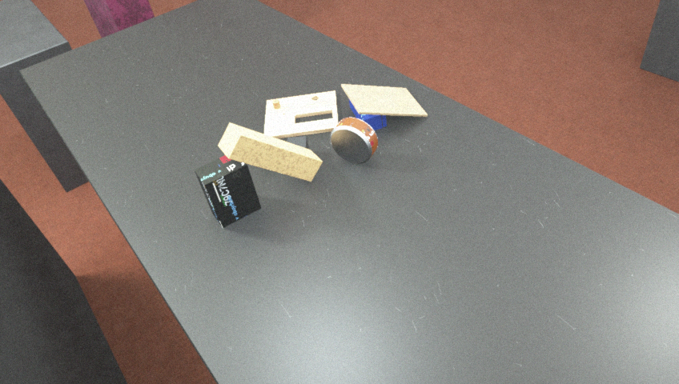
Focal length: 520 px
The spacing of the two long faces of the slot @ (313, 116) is 1.3 inches.
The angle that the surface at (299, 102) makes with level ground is 0 deg.
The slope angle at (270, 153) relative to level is 90 deg.
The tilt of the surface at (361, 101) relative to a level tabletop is 21 deg.
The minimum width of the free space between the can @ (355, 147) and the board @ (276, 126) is 2.6 inches.
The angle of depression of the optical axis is 43 deg.
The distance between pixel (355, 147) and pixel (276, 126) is 8.6 inches.
